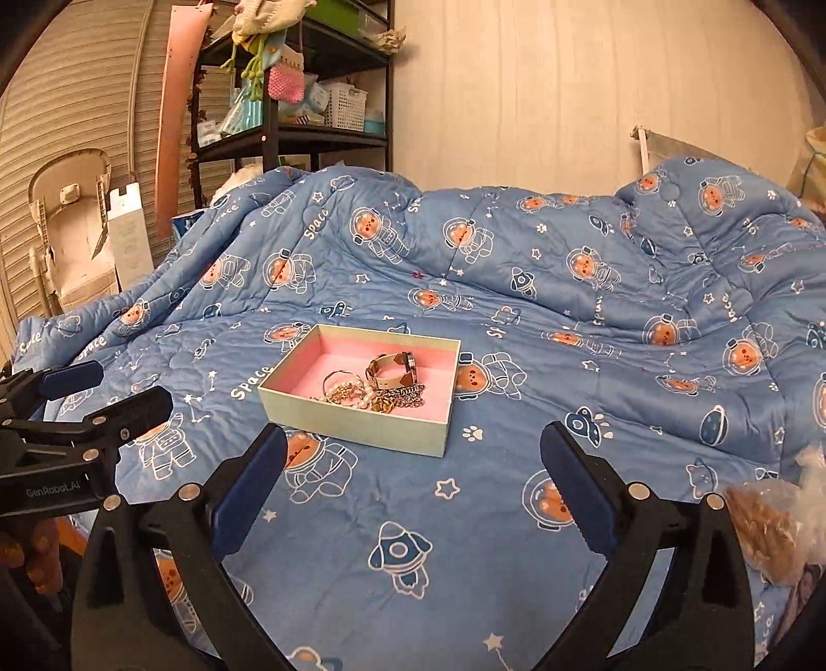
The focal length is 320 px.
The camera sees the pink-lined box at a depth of 0.448 m.
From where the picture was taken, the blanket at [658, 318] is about 0.422 m away.
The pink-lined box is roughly 0.216 m across.
